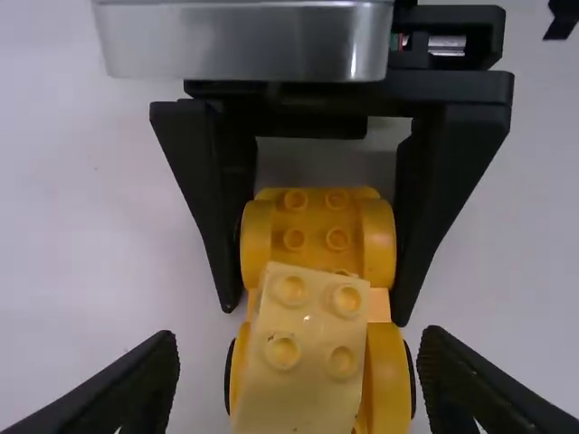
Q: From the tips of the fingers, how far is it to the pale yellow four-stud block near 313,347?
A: Roughly 0.7 centimeters.
